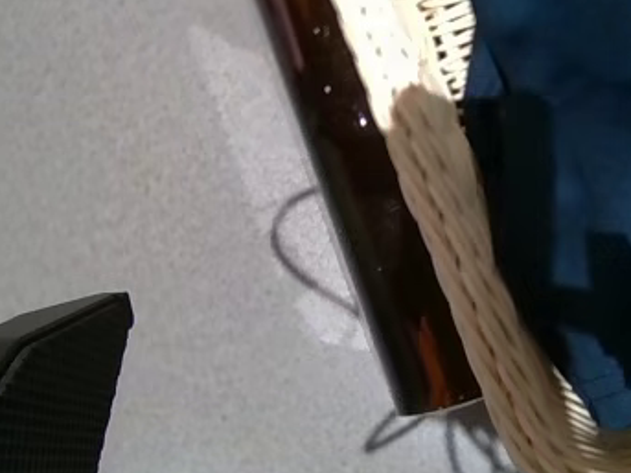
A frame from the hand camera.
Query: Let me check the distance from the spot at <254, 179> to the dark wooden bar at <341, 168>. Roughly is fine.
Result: 379 millimetres
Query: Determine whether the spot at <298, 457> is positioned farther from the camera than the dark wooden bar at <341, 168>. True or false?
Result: true
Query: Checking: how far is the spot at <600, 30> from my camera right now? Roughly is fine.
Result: 227 millimetres
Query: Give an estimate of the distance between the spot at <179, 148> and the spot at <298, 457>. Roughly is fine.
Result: 297 millimetres
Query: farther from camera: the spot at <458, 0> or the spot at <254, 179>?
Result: the spot at <254, 179>
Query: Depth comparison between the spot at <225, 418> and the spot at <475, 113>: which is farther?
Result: the spot at <225, 418>
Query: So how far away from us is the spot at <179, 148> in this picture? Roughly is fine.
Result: 661 millimetres
